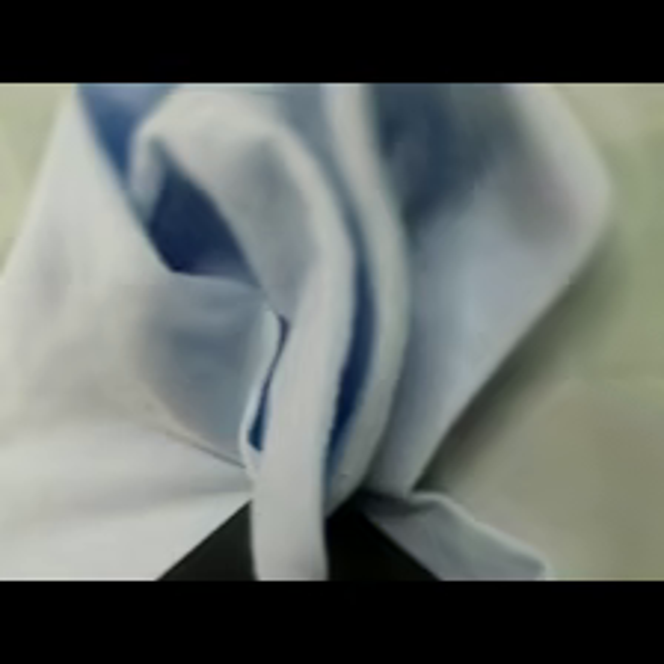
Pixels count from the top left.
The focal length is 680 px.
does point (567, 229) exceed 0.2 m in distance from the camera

no

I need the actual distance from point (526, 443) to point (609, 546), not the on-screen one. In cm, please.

2.3 cm

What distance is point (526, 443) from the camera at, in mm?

127 mm

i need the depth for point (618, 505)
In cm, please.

11.9 cm

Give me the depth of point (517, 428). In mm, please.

128 mm

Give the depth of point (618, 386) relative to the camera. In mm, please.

114 mm

